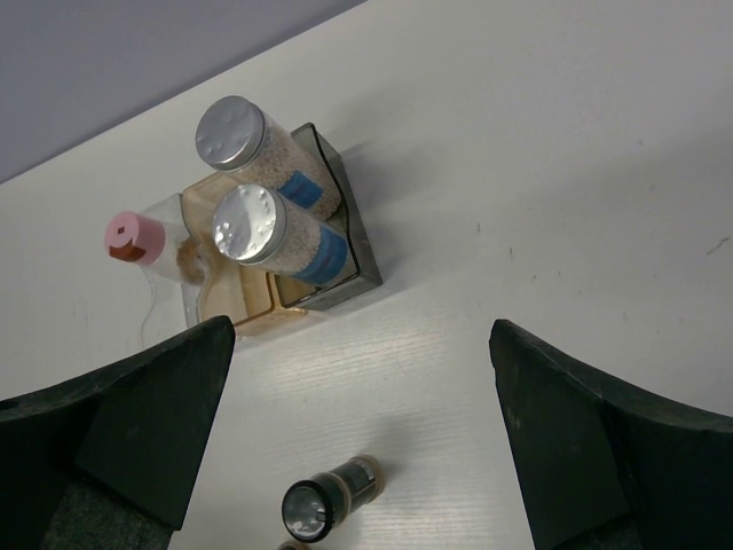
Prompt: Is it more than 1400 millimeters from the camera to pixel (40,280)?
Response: no

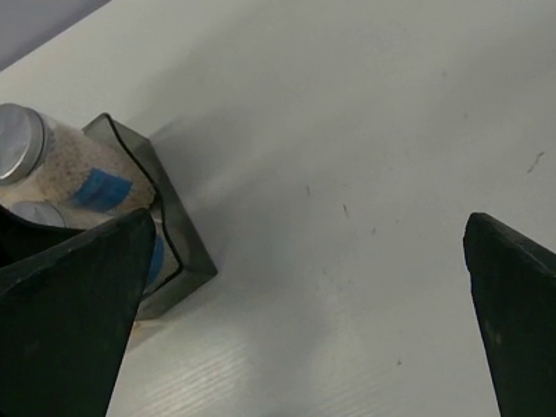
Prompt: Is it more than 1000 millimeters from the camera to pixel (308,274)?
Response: no

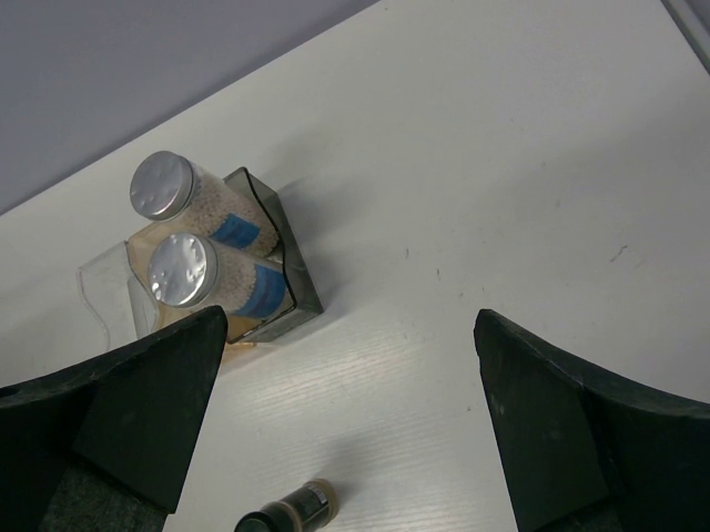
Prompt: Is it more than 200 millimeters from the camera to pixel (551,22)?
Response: yes

